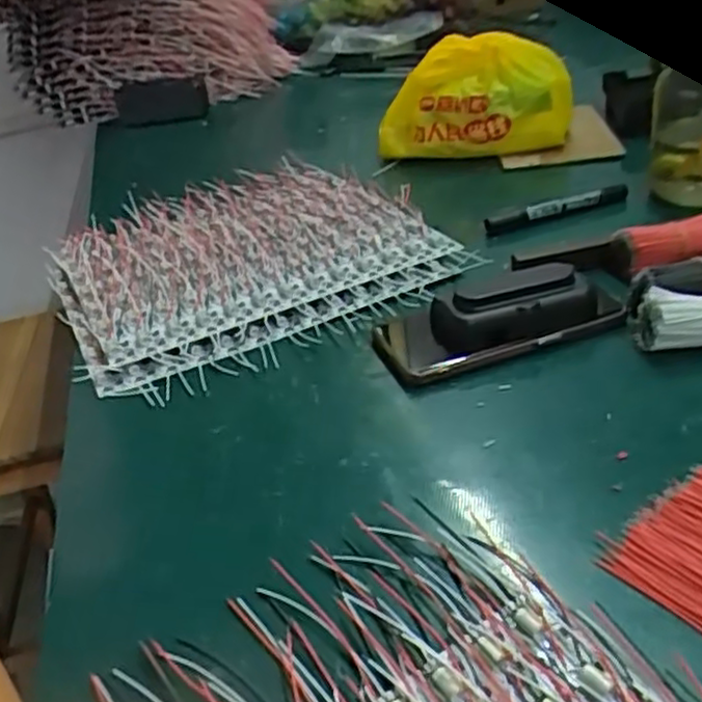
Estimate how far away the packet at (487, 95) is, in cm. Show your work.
Opposite edges: (384, 113), (573, 109)
Real size ≈ 20.1 cm
Size in pixels = sqrt((573 - 384)^2 + (113 - 109)^2) = 189 px
Focal length ≈ 740 px
Depth = focal length * real size / size in pixels = 740 * 20.1 / 189 = 78.7 cm
